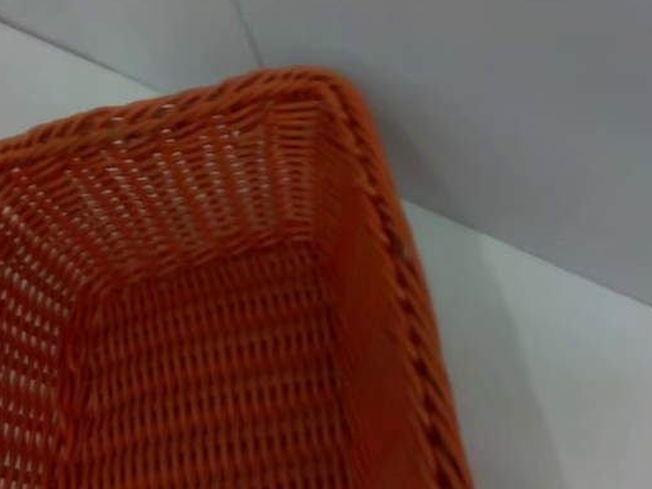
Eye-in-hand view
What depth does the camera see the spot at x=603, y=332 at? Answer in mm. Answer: 338 mm.
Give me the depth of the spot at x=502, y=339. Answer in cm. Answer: 34.6 cm.
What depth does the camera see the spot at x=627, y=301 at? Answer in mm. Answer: 345 mm.
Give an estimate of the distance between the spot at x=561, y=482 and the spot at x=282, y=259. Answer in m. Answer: 0.172 m.
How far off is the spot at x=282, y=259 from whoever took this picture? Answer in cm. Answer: 39.9 cm.
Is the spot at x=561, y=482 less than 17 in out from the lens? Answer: Yes.
